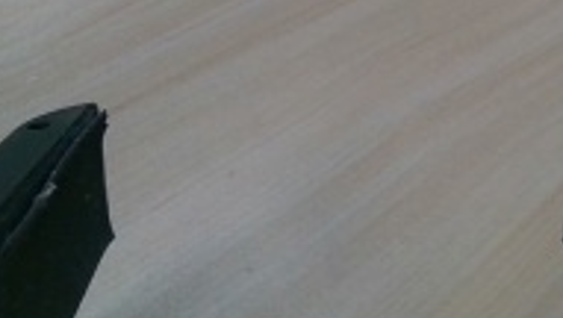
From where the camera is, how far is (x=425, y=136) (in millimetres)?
175

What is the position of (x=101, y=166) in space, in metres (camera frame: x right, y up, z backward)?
(-0.026, -0.001, -0.093)

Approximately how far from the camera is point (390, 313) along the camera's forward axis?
145 mm

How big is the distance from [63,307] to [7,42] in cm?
10.3

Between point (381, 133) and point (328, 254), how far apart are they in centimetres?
4.0

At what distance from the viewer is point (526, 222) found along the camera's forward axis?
0.546 ft

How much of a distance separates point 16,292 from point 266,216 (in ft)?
0.283

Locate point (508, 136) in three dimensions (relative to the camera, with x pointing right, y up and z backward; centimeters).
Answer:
(6.4, 0.7, -18.2)

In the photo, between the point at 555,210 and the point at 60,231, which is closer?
the point at 60,231

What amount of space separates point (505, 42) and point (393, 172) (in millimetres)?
71

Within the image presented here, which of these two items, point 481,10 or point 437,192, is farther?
point 481,10

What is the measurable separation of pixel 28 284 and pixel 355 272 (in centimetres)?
9.0

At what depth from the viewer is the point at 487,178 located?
17.2 centimetres

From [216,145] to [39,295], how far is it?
0.087 meters

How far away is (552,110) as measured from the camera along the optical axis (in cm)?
19.1

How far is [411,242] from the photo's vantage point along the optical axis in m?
0.156

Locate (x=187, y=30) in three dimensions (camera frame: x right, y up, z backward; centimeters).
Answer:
(-2.7, 3.6, -17.7)

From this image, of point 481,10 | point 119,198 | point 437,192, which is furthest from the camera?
point 481,10

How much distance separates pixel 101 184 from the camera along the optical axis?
3.68 inches

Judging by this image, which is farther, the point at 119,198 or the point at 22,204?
the point at 119,198

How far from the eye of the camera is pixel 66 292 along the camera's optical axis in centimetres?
8.2

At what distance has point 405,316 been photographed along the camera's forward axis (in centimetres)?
14.5

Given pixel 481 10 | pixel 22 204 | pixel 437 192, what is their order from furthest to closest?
pixel 481 10 → pixel 437 192 → pixel 22 204
